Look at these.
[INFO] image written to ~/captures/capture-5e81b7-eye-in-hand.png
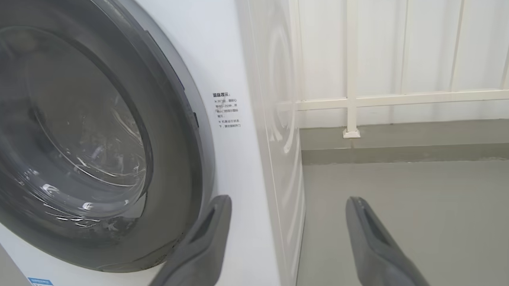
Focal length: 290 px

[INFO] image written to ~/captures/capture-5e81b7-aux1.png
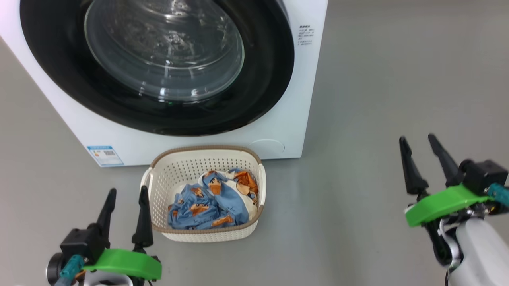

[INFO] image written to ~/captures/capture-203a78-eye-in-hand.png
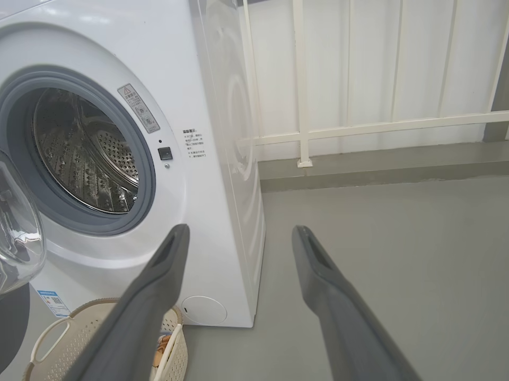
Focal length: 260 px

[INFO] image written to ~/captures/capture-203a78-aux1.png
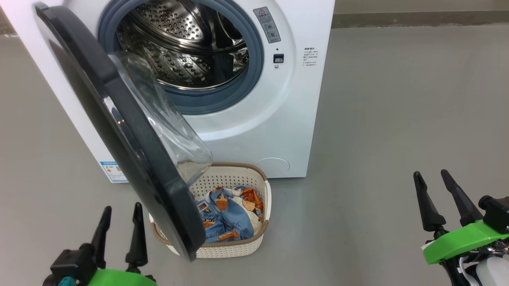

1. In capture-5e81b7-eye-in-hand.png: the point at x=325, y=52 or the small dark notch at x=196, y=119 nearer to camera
The small dark notch at x=196, y=119.
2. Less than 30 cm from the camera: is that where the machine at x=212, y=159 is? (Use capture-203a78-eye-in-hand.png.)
No
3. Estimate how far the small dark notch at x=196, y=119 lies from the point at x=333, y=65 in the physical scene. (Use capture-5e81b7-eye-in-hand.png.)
96.6 cm
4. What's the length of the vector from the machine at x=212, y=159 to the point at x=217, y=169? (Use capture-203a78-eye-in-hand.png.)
Approximately 2.0 cm.
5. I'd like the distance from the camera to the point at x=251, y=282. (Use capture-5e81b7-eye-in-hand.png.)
It's 50.0 cm away.
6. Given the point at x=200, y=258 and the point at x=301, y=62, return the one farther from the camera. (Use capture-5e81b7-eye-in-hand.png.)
The point at x=301, y=62 lies farther out.
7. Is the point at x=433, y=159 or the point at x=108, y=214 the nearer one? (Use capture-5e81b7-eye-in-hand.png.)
the point at x=108, y=214
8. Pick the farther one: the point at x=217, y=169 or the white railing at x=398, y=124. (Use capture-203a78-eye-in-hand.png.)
the white railing at x=398, y=124
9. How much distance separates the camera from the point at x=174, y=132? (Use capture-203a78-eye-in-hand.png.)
Looks like 40.9 cm.
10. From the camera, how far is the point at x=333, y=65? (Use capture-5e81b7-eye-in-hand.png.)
119.9 cm or so.
